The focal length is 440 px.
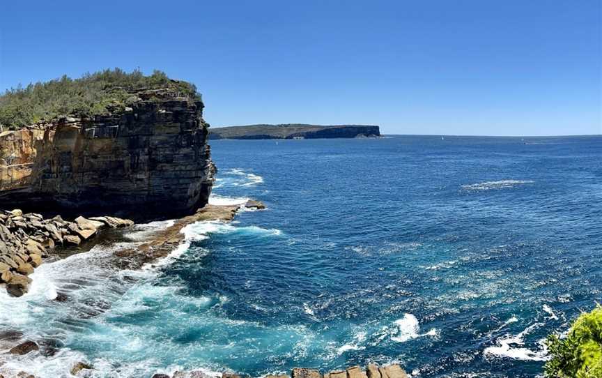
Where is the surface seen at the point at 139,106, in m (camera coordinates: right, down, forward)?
(-23.07, -11.76, 63.22)

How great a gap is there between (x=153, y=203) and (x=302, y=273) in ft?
103

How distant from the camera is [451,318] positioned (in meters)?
35.8

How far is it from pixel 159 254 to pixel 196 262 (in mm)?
4925

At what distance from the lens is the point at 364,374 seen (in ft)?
86.8

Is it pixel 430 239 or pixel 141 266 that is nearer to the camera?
pixel 141 266

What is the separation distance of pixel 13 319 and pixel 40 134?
2980 centimetres

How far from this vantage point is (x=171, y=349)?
3194 cm

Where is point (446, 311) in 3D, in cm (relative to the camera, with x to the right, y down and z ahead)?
(1209, 1018, 3694)

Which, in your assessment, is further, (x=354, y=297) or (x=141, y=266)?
(x=141, y=266)

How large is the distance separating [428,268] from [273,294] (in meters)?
16.8

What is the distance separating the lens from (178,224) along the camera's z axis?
214ft

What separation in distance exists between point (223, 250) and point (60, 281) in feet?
59.6

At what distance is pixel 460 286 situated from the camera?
41.9m

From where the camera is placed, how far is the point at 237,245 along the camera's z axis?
187ft

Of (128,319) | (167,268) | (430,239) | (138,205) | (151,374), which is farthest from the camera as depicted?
(138,205)

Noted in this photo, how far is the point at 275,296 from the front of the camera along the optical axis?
41188 mm

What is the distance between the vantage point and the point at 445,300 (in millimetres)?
38906

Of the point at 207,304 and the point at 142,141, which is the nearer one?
the point at 207,304

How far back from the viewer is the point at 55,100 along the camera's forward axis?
63969 millimetres

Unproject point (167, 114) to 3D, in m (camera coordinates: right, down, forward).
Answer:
(-19.39, -10.88, 64.50)

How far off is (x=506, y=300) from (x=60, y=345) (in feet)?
117

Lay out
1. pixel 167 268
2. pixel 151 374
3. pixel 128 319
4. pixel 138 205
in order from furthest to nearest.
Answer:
pixel 138 205 > pixel 167 268 > pixel 128 319 > pixel 151 374
